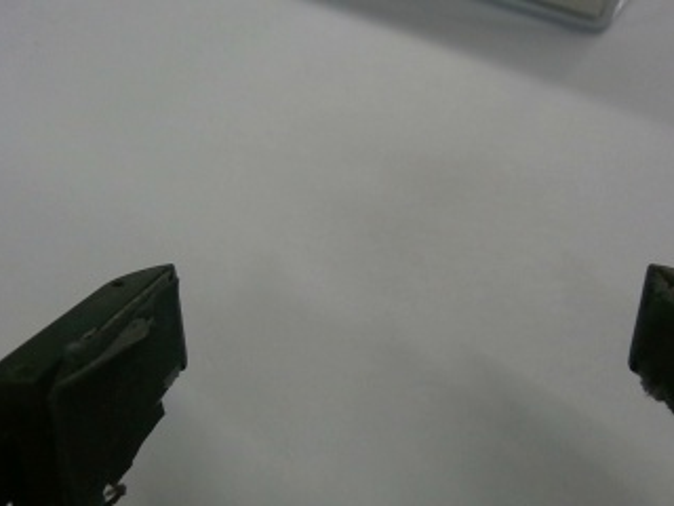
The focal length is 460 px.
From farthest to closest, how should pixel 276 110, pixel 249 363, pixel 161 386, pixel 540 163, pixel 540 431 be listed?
1. pixel 276 110
2. pixel 540 163
3. pixel 249 363
4. pixel 540 431
5. pixel 161 386

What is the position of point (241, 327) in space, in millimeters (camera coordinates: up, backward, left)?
(-25, -153, 31)

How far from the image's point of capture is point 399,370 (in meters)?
0.14

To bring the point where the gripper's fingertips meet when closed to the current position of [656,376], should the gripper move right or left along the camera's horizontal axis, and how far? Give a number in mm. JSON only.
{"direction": "right", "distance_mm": 41}

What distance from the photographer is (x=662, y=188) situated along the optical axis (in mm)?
158

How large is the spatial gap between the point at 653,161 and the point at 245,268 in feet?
0.52

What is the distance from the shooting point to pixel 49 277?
175mm

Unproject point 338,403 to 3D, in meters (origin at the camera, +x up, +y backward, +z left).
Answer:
(-0.045, -0.136, -0.001)

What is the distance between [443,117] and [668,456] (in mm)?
141

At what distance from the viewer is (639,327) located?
82mm

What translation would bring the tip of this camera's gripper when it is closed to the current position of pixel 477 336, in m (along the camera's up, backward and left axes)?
(-0.019, -0.028, -0.028)

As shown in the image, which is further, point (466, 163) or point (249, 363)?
point (466, 163)

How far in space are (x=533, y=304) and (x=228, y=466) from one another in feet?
0.34

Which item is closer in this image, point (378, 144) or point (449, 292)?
point (449, 292)

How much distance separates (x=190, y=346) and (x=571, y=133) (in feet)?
0.54

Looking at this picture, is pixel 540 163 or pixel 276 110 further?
pixel 276 110

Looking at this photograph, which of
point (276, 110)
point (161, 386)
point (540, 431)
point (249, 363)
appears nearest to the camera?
point (161, 386)

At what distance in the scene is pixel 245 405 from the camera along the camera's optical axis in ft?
0.46

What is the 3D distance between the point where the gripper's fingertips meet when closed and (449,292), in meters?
0.04

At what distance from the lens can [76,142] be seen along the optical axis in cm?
21.3

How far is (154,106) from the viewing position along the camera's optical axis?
0.718ft

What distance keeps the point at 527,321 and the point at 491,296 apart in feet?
0.04

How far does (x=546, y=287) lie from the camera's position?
0.14m

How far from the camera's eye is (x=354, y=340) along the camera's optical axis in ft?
0.48

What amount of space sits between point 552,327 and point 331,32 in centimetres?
17.9

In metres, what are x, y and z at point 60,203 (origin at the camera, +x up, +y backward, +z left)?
(0.020, -0.194, 0.113)

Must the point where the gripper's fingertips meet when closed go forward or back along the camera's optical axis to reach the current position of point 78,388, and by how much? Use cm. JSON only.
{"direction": "back", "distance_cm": 5.0}
